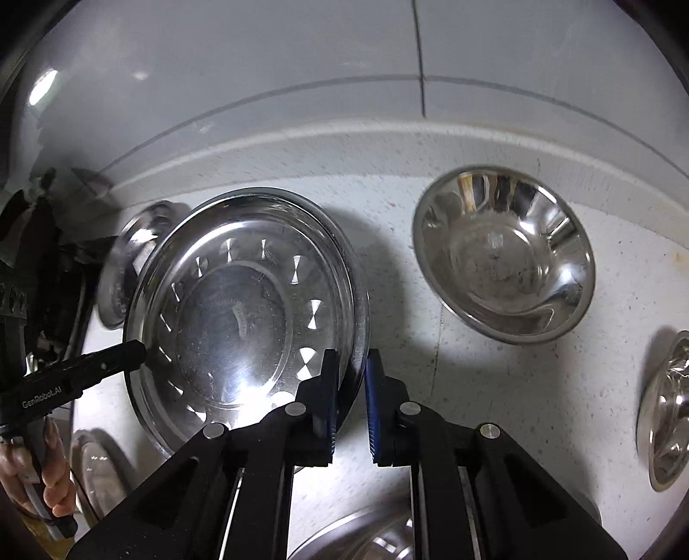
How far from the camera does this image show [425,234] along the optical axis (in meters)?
0.150

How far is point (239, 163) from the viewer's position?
0.739 feet

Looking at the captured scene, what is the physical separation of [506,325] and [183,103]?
1.022 feet

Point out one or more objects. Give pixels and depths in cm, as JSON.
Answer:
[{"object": "deep bowl", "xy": [504, 254], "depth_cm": 15.5}, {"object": "smaller steel dish", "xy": [128, 262], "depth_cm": 23.6}]

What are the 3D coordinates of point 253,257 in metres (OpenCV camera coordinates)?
(-0.060, -0.020, 0.162)

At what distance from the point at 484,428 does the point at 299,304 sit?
10.8 cm

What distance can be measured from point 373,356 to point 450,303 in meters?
0.048

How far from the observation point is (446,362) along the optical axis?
13.8cm

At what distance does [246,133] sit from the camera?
0.663 feet

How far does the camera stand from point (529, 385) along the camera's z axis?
0.119 m

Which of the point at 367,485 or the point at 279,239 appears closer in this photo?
the point at 367,485

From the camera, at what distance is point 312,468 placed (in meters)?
0.127

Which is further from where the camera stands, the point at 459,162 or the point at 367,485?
the point at 459,162

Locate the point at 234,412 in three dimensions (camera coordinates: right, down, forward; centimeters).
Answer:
(-6.3, 6.9, 12.8)

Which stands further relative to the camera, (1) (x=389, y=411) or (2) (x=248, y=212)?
(2) (x=248, y=212)

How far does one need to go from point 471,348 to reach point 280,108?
0.223 m

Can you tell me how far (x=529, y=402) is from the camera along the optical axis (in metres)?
0.115

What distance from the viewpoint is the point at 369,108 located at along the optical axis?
0.533 feet
